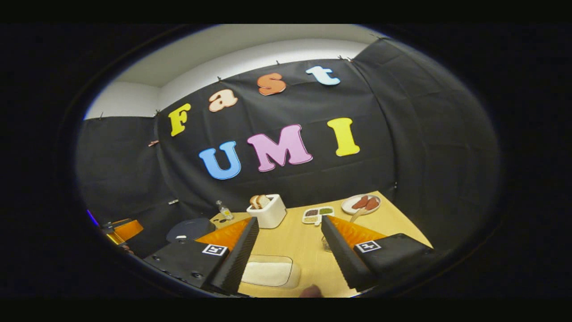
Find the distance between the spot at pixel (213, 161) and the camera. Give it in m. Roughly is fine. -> Approx. 0.85 m
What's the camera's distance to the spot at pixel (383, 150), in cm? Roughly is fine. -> Approx. 70 cm
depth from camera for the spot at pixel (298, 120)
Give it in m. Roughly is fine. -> Approx. 0.71 m
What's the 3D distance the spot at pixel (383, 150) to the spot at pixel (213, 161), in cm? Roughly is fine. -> Approx. 116 cm
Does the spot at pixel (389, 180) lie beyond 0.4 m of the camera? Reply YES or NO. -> YES
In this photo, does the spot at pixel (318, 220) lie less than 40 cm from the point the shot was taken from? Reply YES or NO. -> NO
